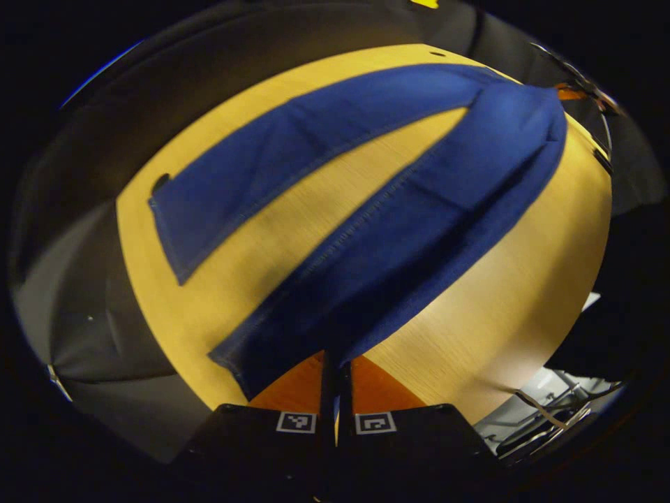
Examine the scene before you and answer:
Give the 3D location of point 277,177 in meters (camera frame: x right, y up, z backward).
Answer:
(-0.064, 0.093, -0.230)

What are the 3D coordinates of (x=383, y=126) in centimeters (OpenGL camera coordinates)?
(6.1, 18.2, -24.0)

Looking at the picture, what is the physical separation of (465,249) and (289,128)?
0.896 feet

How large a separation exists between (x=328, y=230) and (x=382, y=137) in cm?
15.3

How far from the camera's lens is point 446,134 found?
0.229 m

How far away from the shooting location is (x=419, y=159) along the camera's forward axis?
221mm

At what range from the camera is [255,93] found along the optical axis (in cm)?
32.2

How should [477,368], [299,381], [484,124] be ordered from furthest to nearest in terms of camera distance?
[484,124] > [477,368] > [299,381]

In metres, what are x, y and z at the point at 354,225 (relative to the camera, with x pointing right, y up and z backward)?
(0.018, 0.028, -0.207)

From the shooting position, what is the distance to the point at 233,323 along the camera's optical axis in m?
0.200

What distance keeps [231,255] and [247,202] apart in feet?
0.220

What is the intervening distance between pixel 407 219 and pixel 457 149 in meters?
0.133

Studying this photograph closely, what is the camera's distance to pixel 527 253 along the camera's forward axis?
18.8cm

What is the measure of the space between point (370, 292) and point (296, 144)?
8.42 inches

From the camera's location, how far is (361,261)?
0.199 metres

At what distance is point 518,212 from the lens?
17.3cm

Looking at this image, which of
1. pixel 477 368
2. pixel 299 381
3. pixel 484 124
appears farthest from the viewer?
pixel 484 124

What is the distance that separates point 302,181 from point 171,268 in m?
0.205

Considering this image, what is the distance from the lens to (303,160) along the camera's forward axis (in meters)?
0.235

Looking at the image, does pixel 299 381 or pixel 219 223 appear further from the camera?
pixel 219 223

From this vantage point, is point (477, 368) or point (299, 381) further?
point (477, 368)

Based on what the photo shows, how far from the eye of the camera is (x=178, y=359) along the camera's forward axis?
20.8cm
